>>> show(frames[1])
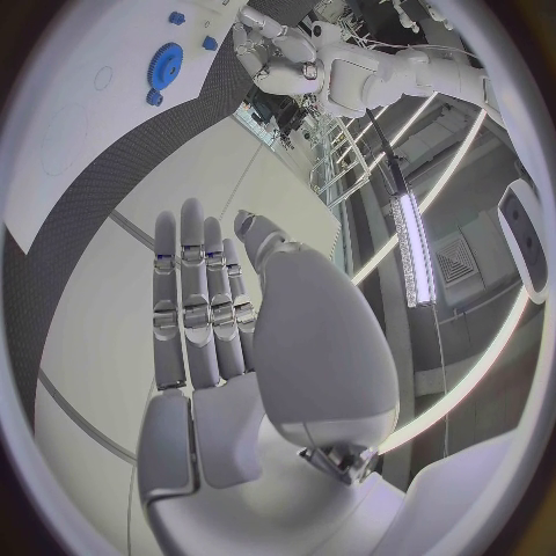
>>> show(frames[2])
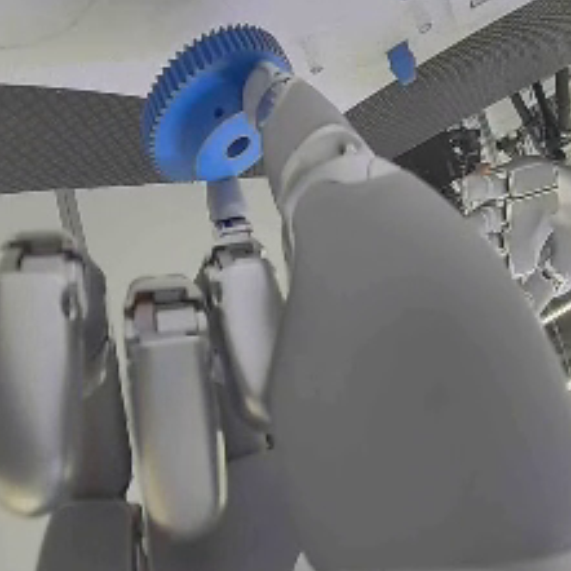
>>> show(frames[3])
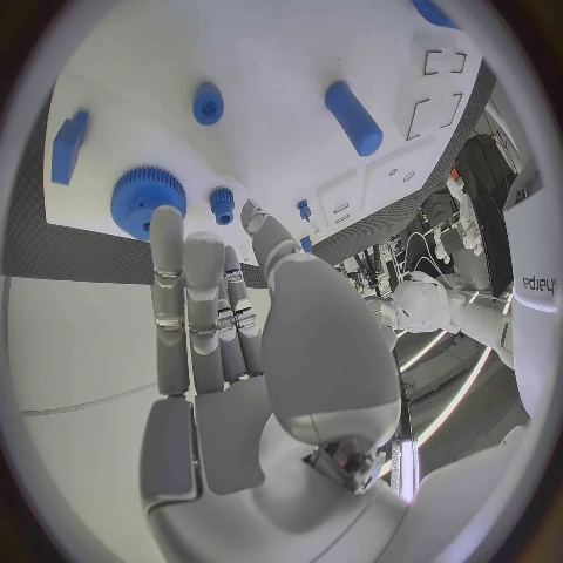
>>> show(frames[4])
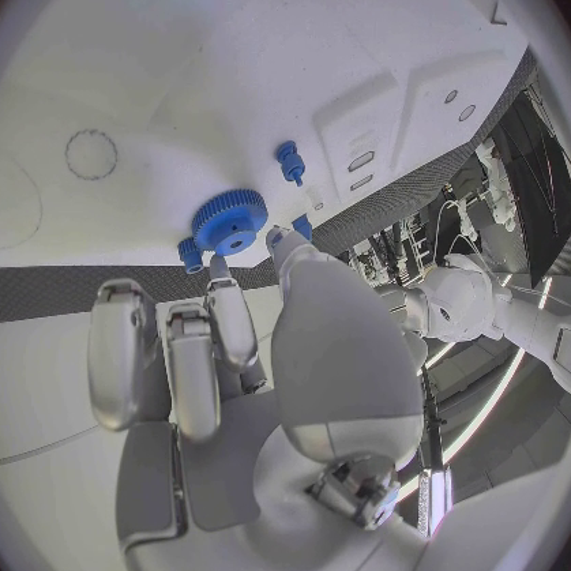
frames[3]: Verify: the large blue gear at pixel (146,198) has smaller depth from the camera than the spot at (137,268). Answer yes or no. Yes.
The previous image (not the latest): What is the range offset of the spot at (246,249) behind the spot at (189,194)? 13 cm.
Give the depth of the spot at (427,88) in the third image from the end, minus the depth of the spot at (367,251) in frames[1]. -195 cm.
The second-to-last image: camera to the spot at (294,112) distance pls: 8 cm.
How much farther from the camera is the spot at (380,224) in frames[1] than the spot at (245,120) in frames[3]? 218 cm.
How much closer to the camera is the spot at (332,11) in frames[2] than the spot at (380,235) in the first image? 203 cm.
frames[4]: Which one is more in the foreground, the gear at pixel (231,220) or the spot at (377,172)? The gear at pixel (231,220).
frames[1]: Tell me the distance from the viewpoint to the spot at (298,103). 144 cm.
